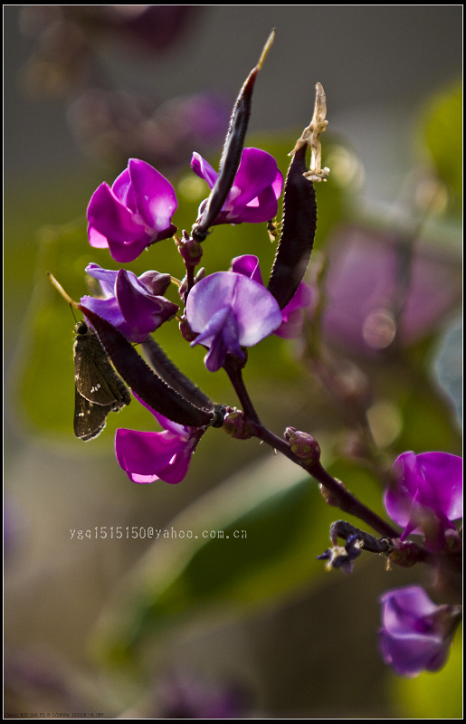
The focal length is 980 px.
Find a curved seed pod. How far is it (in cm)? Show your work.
Location: (231, 151)
Endpoints: (202, 240), (272, 30)
Size in pixels = sqrt((272 - 202)^2 + (240 - 30)^2) = 221 px
True size: about 3.9 cm
Depth = focal length * true size / size in pixels = 980 * 3.9 / 221 = 17.3 cm
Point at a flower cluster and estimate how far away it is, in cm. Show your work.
Location: (208, 300)
Endpoints: (165, 480), (197, 154)
Size in pixels = sqrt((197 - 165)^2 + (480 - 154)^2) = 328 px
True size: about 6.3 cm
Depth = focal length * true size / size in pixels = 980 * 6.3 / 328 = 18.8 cm
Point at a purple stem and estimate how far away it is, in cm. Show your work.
Location: (305, 463)
Endpoints: (223, 367), (395, 538)
Size in pixels = sqrt((395 - 223)^2 + (538 - 367)^2) = 243 px
True size: about 4.5 cm
Depth = focal length * true size / size in pixels = 980 * 4.5 / 243 = 18.1 cm
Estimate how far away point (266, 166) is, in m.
0.187
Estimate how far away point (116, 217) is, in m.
0.191
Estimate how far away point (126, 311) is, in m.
0.182
